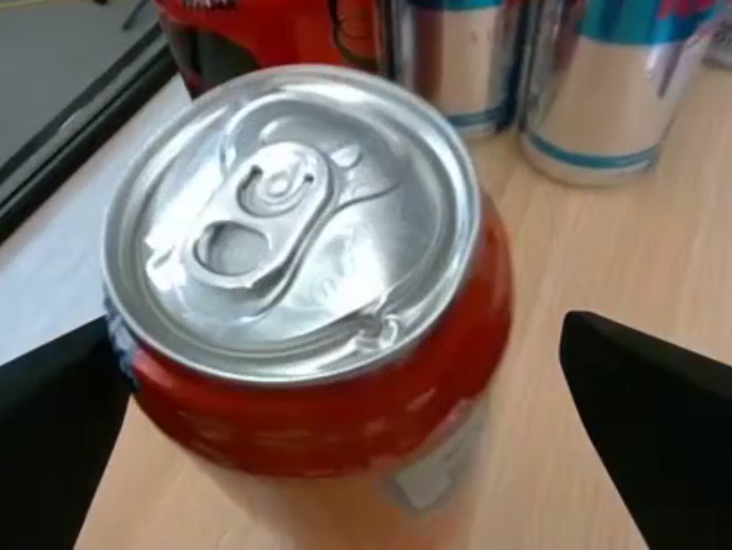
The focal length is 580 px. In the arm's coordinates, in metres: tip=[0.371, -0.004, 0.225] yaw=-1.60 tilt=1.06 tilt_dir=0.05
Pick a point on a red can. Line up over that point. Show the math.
Red can: pixel (305, 292)
Where the gripper would land: (345, 334)
Error right in the picture ≈ -0.004 m
Error up in the picture ≈ -0.014 m, after correcting for the viewing angle (in raw pixels, the point is above the landing spot)
Picture right, in the arm's axes = (cos(yaw), sin(yaw)) = (cos(-1.60), sin(-1.60)) = (-0.029, -1.000)
Picture up, in the arm's axes = (-sin(yaw), cos(yaw)) = (1.000, -0.029)
Move = error right * picture right + error up * picture up = -0.004 * (-0.029, -1.000) + (-0.014) * (1.000, -0.029) = (-0.014, 0.004) m
New position = tip + move = (0.371, -0.004) + (-0.014, 0.004) = (0.357, 0.000) m
Length of the move = sqrt((-0.014)^2 + 0.004^2) = 0.015 m
Lined up to begin with (within 0.02 m)? 0.015 < 0.02, so yes
